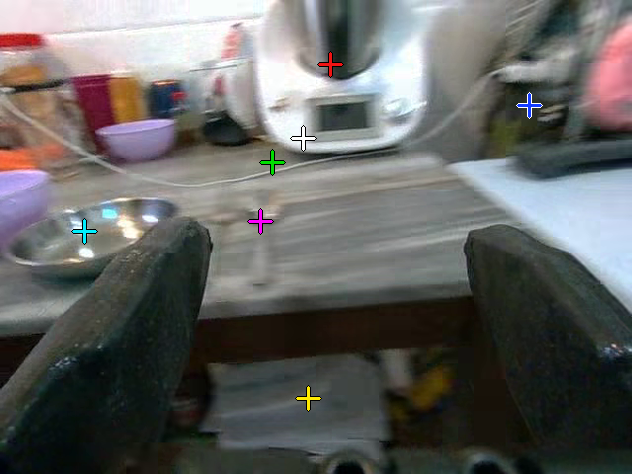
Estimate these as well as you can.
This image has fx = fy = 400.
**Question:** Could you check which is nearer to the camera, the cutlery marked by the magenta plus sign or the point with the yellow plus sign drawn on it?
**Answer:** cutlery marked by the magenta plus sign

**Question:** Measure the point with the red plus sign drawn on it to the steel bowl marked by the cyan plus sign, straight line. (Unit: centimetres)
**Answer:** 48.2

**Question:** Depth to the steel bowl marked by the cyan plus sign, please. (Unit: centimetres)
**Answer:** 45.1

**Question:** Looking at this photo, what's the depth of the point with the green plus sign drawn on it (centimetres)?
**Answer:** 72.7

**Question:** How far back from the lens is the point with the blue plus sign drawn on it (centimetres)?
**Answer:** 77.4

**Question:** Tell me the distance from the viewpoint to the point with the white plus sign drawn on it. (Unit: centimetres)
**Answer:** 69.4

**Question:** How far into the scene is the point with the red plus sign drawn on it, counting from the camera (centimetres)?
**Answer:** 70.2

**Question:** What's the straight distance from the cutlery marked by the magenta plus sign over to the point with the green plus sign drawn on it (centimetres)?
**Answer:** 28.6

